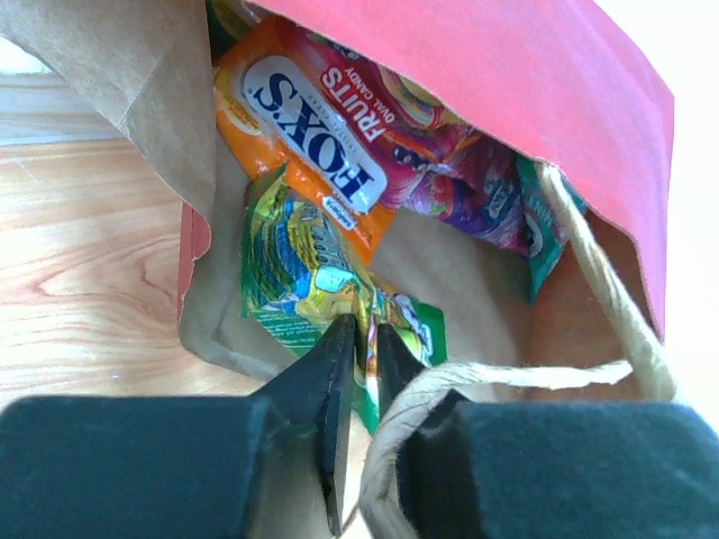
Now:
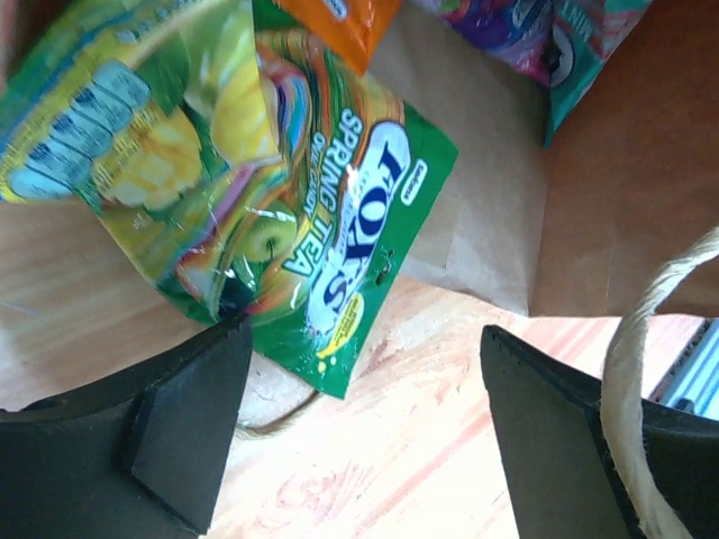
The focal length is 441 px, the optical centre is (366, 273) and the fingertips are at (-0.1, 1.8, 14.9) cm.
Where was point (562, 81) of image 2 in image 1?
[536, 254]
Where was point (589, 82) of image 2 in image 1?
[554, 259]
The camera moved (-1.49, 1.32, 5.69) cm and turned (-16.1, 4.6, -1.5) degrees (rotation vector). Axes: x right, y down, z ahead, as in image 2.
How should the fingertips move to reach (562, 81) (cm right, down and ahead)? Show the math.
In image 1: (536, 254)
Lens distortion: small
With the camera's turn undone = (536, 254) rotated by (16.1, -4.6, 1.5) degrees = (506, 131)
Parallax in x = 506 - 562 = -56 px
Pixels from centre = 506 - 366 = 140 px
Depth = (focal length · move right - pixels from centre · move ahead) / parallax = (441 · (-1.49) - 140 · 5.69) / (-56) = (-657.09 - 796.6) / (-56) = -1453.69 / (-56) = 26.0 cm
Right of the camera ≈ 11.7 cm
Down from the camera ≈ -11.5 cm
Offset = (right, down, depth) - fingertips = (11.7, -11.5, 26.0) - (-0.1, 1.8, 14.9) = (11.8, -13.3, 11.1) cm
Between the fingers? no
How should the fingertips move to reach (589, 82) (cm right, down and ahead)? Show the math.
In image 1: (554, 259)
Lens distortion: small
With the camera's turn undone = (554, 259) rotated by (16.1, -4.6, 1.5) degrees = (523, 138)
Parallax in x = 523 - 589 = -66 px
Pixels from centre = 523 - 366 = 157 px
Depth = (focal length · move right - pixels from centre · move ahead) / parallax = (441 · (-1.49) - 157 · 5.69) / (-66) = (-657.09 - 893.33) / (-66) = -1550.42 / (-66) = 23.5 cm
Right of the camera ≈ 12.1 cm
Down from the camera ≈ -10.3 cm
Offset = (right, down, depth) - fingertips = (12.1, -10.3, 23.5) - (-0.1, 1.8, 14.9) = (12.2, -12.1, 8.6) cm
Between the fingers? no
